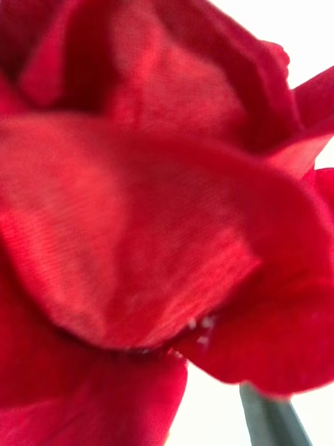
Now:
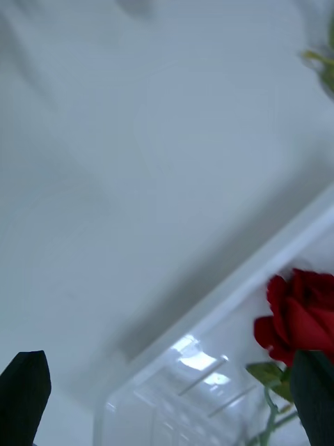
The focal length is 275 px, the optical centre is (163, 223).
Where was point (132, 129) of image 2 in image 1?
out of view
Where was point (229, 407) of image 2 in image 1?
out of view
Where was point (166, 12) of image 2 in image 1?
out of view
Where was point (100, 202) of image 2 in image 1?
out of view
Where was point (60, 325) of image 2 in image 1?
out of view
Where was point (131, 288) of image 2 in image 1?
out of view
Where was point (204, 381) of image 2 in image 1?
out of view
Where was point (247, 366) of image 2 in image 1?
out of view
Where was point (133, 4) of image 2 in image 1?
out of view
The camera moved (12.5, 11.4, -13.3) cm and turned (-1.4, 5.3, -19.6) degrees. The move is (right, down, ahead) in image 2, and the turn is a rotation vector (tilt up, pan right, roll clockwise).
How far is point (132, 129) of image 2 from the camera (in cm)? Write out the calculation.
In image 1: out of view, so can't triangulate
Depth ≈ 22.9 cm
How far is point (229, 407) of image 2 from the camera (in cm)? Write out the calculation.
In image 1: out of view, so can't triangulate
Depth ≈ 30.4 cm
